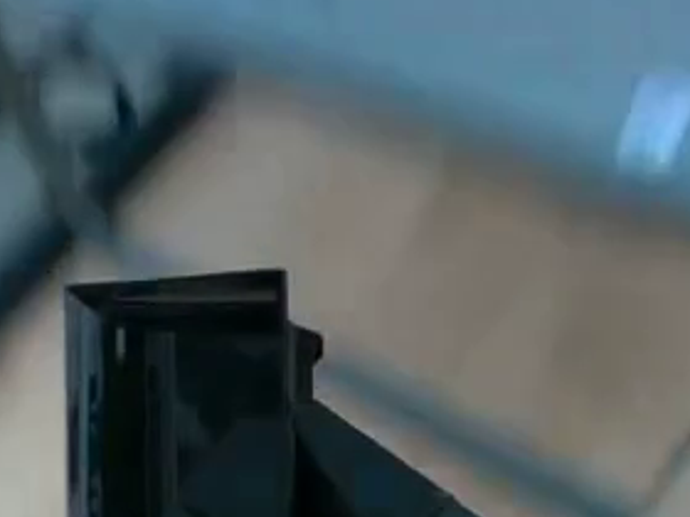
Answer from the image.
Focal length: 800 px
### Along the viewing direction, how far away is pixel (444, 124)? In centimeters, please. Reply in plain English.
Its depth is about 14.9 cm.

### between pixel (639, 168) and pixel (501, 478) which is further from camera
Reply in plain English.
That's pixel (501, 478).

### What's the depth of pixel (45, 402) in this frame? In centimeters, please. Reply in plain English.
Roughly 29.2 cm from the viewpoint.

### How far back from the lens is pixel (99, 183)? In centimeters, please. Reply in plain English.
It's 34.3 cm away.

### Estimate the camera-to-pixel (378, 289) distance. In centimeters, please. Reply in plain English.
Around 30.9 cm.

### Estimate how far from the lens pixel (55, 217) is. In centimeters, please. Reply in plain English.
Looks like 33.5 cm.

